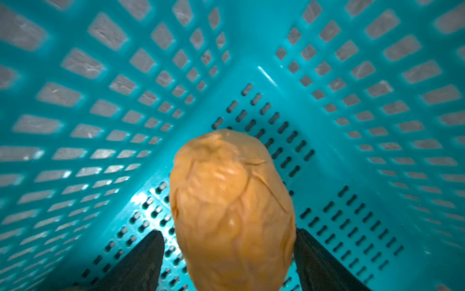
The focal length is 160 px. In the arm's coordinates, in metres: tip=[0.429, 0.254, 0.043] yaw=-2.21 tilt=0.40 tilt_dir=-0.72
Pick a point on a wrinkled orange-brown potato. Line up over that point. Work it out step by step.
Wrinkled orange-brown potato: at (233, 208)
Going straight down, the gripper lands at: (229, 237)
Error right in the image ~ 0.000 m
Error up in the image ~ 0.026 m
Image right, in the arm's axes = (cos(yaw), sin(yaw)) = (cos(-2.21), sin(-2.21)) = (-0.597, -0.803)
Image up, in the arm's axes = (-sin(yaw), cos(yaw)) = (0.803, -0.597)
Move = error right * image right + error up * image up = 0.000 * (-0.597, -0.803) + 0.026 * (0.803, -0.597) = (0.021, -0.016) m
Target = tip + move = (0.429, 0.254) + (0.021, -0.016) = (0.450, 0.238) m
Distance to move = sqrt(0.021**2 + (-0.016)**2) = 0.026 m
Already lined up (within 0.02 m)? 0.026 >= 0.02, so no
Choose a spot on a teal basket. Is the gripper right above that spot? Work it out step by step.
Teal basket: at (373, 101)
Going straight down, the gripper lands at: (229, 237)
Error right in the image ~ 0.074 m
Error up in the image ~ 0.073 m
Image right, in the arm's axes = (cos(yaw), sin(yaw)) = (cos(-2.21), sin(-2.21)) = (-0.597, -0.803)
Image up, in the arm's axes = (-sin(yaw), cos(yaw)) = (0.803, -0.597)
Move = error right * image right + error up * image up = 0.074 * (-0.597, -0.803) + 0.073 * (0.803, -0.597) = (0.014, -0.103) m
Target = tip + move = (0.429, 0.254) + (0.014, -0.103) = (0.443, 0.151) m
Distance to move = sqrt(0.014**2 + (-0.103)**2) = 0.104 m
Lined up (within 0.02 m)? 0.104 >= 0.02, so no
